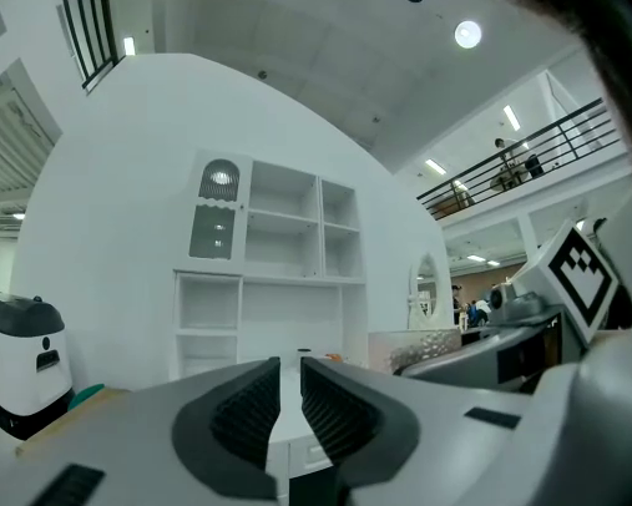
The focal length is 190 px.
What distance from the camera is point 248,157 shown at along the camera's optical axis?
0.906 metres

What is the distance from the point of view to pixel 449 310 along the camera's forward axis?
1.948m

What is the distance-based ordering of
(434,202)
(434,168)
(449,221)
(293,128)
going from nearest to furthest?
1. (293,128)
2. (449,221)
3. (434,202)
4. (434,168)

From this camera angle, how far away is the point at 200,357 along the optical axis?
75.2 cm

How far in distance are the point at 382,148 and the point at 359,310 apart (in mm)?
5832

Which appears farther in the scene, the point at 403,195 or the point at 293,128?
the point at 403,195

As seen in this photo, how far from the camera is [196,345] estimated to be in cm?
75.8

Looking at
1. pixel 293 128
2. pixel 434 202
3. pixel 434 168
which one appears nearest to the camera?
pixel 293 128

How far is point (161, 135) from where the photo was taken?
0.918m

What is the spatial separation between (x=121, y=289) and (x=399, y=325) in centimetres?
191.4

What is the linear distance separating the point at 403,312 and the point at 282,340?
3.553 feet

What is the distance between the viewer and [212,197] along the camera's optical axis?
2.511 ft

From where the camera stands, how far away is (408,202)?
6.557 feet

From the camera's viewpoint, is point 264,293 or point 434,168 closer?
point 264,293

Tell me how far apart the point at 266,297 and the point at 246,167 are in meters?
0.709

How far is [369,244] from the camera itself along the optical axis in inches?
59.15

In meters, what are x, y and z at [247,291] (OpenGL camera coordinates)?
(-0.371, -0.208, -0.965)

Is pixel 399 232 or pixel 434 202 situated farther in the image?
pixel 434 202

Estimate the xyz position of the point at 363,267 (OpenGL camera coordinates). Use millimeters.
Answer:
(277, -82, -1095)

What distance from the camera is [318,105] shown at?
413.2 cm

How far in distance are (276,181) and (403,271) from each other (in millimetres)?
1302

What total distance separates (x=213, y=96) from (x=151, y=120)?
56.0 centimetres

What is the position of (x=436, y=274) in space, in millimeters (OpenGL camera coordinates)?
(1279, -213, -1852)
